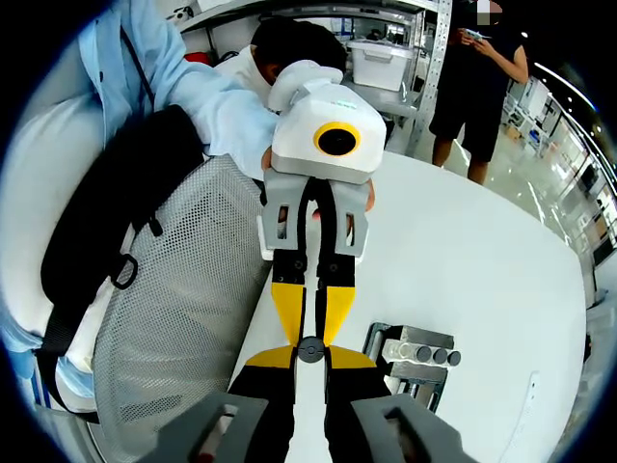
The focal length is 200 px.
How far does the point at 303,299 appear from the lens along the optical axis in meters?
0.130

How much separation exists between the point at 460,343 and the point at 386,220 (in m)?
0.241

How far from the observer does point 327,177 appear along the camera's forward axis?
0.145 meters

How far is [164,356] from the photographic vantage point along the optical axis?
7.92 inches

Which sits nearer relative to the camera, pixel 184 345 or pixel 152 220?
pixel 152 220

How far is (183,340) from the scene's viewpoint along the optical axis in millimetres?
230

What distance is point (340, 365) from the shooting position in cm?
8.6

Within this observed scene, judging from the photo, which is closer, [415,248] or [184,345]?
[184,345]

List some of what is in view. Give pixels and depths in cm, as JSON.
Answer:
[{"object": "small grey rubber stopper", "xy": [310, 349], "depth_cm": 11.4}]

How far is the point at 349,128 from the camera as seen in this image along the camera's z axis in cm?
10.2

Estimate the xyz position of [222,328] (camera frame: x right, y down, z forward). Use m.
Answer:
(-0.134, 0.124, 0.269)

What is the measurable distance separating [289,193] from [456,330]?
0.991 feet

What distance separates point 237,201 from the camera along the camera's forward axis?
259mm

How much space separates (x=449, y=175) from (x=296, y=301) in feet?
1.560

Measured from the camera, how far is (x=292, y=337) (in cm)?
12.4

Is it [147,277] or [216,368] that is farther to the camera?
[216,368]

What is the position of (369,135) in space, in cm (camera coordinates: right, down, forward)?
(3.6, -6.7, 10.7)
